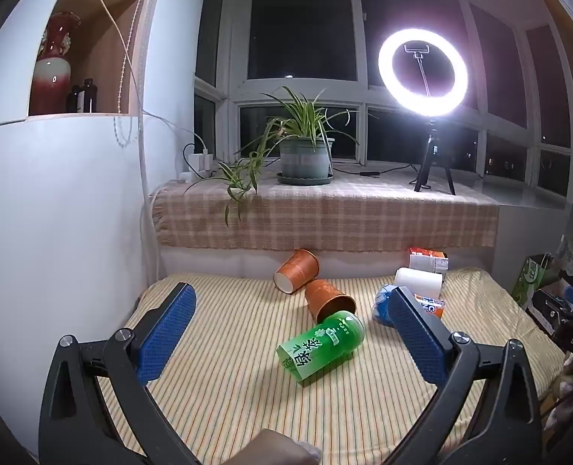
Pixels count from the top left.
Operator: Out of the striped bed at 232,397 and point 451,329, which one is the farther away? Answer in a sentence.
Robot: Of the striped bed at 232,397 and point 451,329, the one with the larger depth is point 451,329.
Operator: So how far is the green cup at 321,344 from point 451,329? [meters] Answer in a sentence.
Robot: Going straight from the green cup at 321,344 to point 451,329 covers 0.262 m.
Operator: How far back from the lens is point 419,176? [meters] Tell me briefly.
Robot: Looking through the camera, point 419,176 is about 0.502 m away.
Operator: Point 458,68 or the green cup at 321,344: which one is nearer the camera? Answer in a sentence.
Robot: In the depth comparison of point 458,68 and the green cup at 321,344, the closer one is the green cup at 321,344.
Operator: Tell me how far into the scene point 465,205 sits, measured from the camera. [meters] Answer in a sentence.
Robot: The distance from the camera to point 465,205 comes out to 0.449 m.
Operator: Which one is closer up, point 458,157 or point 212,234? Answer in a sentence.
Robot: For point 458,157 versus point 212,234, closer to the camera is point 212,234.
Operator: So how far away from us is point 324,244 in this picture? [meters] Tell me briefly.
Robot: The depth at point 324,244 is 0.505 m.
